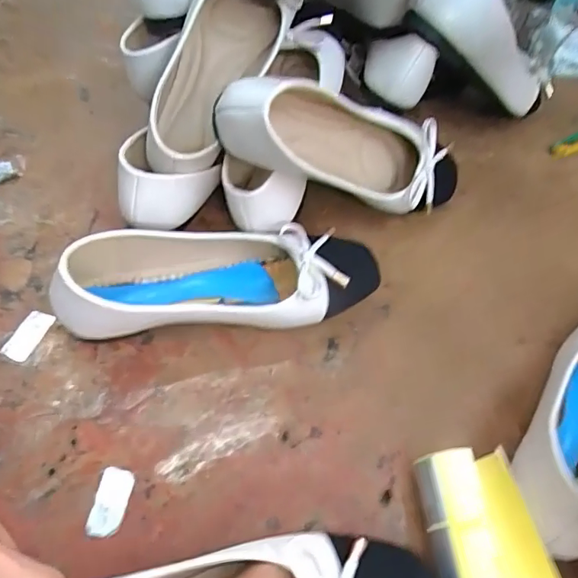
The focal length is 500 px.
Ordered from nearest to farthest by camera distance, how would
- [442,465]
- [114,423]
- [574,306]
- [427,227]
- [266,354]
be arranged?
[442,465], [114,423], [266,354], [574,306], [427,227]

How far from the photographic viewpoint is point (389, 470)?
34.6 centimetres

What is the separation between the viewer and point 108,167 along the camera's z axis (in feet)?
1.68

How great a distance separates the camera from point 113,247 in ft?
1.28

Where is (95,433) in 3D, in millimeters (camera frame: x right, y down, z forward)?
(-134, 100, 348)

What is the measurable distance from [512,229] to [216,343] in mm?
313

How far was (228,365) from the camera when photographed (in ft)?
1.26

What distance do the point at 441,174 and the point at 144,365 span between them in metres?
0.32

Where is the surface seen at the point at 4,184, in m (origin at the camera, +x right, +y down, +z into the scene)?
(-0.274, -0.100, 0.484)

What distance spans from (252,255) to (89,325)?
0.14 metres

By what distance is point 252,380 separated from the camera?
379 mm

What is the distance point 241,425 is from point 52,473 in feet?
0.42

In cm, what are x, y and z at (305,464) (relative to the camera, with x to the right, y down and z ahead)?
(1.1, 12.1, 34.5)

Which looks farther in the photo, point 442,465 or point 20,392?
point 20,392

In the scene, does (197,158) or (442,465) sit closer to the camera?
(442,465)

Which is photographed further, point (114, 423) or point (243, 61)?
point (243, 61)

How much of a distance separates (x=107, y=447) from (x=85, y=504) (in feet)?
0.12

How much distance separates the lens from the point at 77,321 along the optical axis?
363 mm

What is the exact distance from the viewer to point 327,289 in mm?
385

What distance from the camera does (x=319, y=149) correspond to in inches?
17.07

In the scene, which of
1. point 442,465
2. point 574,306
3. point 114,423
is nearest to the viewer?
point 442,465

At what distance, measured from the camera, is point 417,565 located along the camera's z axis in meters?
0.29

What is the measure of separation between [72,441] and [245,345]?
0.456 feet
